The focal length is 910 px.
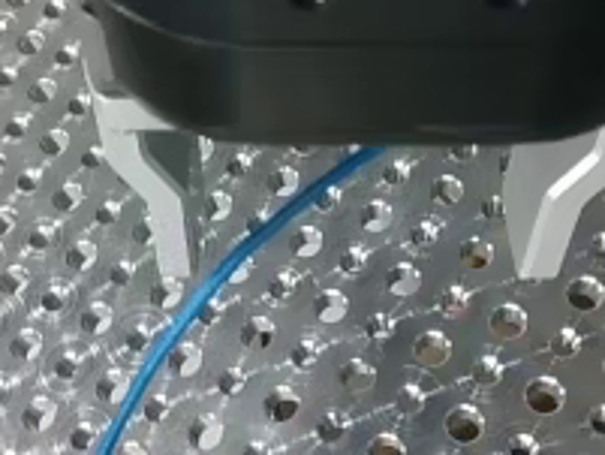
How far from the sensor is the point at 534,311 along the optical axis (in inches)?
9.00

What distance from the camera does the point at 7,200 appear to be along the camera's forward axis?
26.6 cm

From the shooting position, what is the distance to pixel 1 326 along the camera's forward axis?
249 mm

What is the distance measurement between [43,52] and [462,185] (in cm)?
13.9

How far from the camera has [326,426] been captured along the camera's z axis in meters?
0.225

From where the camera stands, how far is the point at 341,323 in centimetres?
23.4

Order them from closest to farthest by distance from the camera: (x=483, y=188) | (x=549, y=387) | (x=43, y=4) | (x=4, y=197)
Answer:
(x=549, y=387) < (x=483, y=188) < (x=4, y=197) < (x=43, y=4)

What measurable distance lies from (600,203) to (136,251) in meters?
0.125

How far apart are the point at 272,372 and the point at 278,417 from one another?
0.037ft

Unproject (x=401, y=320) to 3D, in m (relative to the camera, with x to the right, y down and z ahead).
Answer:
(0.025, 0.024, 0.233)

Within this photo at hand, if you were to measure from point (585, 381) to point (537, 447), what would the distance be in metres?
0.020

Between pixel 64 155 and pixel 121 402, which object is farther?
pixel 64 155

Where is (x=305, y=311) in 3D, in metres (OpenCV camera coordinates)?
(0.001, 0.022, 0.237)

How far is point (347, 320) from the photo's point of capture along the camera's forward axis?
0.770 feet

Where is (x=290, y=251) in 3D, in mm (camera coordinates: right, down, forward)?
(-3, 6, 246)

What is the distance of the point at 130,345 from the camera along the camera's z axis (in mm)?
241

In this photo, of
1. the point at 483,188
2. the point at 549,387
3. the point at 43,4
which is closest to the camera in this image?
the point at 549,387

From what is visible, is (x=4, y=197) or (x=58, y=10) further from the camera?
(x=58, y=10)

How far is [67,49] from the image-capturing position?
0.948 ft

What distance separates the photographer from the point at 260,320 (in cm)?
23.9

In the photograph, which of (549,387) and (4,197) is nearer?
(549,387)

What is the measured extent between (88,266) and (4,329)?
0.028 metres
